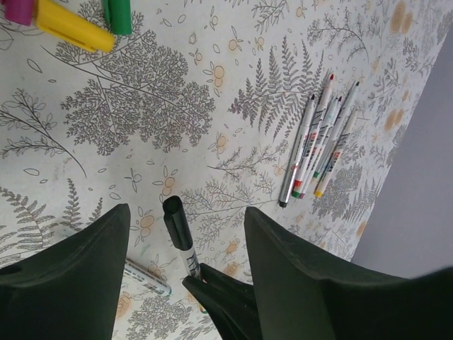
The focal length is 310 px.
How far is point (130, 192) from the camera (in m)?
0.228
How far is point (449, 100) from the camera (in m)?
0.592
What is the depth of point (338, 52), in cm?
34.3
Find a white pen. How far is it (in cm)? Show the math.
Pixel: (309, 110)
Edges: (280, 206), (314, 95)
Span in pixels = sqrt((314 - 280)**2 + (206 - 95)**2) = 116 px
Actual span ~ 13.5 cm
Distance = focal length * actual span / span in pixels = 310 * 13.5 / 116 = 36.1 cm
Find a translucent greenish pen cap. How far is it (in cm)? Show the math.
Pixel: (117, 21)
Edges: (105, 18), (131, 16)
Span in pixels = sqrt((131 - 105)**2 + (18 - 16)**2) = 26 px
Actual span ~ 1.5 cm
Distance = focal length * actual span / span in pixels = 310 * 1.5 / 26 = 17.9 cm
